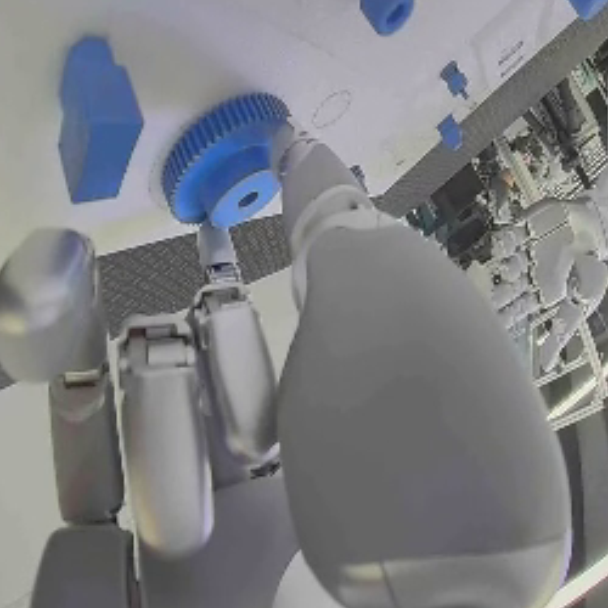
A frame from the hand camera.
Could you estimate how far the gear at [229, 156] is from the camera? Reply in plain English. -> It's about 115mm away.
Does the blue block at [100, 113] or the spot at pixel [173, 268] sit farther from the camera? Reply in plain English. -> Looks like the spot at pixel [173, 268].
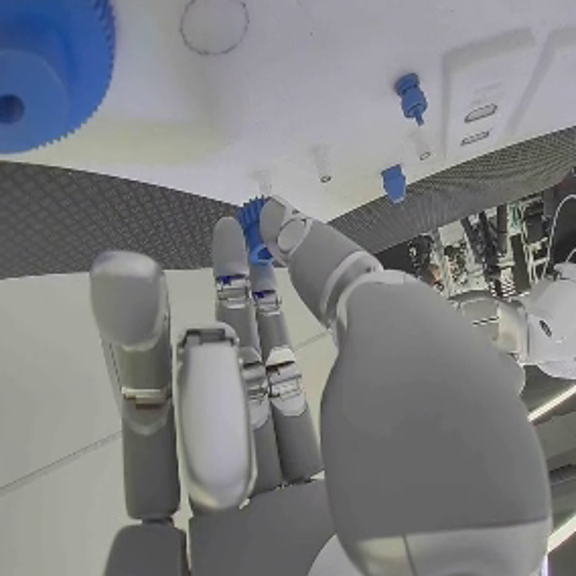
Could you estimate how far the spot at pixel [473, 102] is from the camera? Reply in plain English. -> It's about 139mm away.
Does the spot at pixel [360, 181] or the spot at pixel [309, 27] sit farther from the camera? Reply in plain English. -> Looks like the spot at pixel [360, 181].
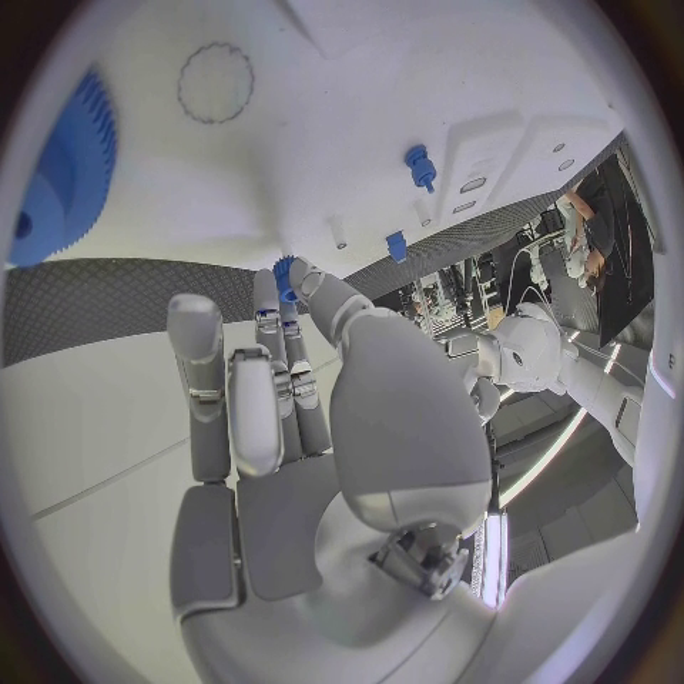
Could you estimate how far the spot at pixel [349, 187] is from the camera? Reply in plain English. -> It's about 102mm away.
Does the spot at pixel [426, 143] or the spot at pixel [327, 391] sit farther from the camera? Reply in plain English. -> Looks like the spot at pixel [327, 391].
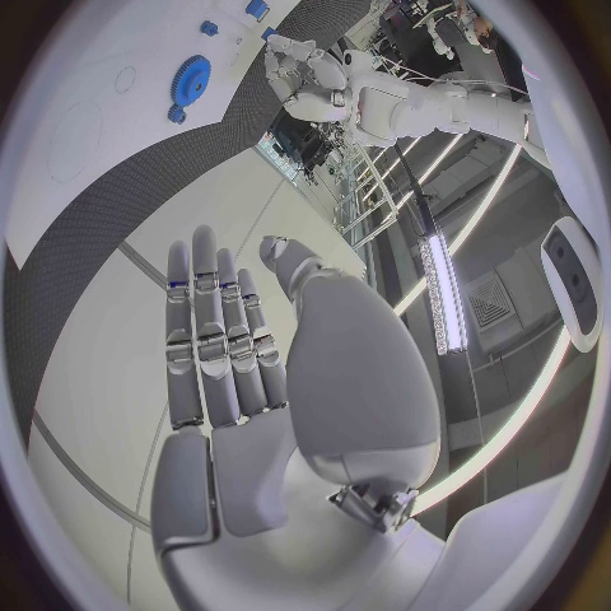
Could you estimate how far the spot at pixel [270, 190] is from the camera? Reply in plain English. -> It's about 1191mm away.
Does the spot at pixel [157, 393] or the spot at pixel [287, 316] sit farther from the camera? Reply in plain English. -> Looks like the spot at pixel [287, 316].
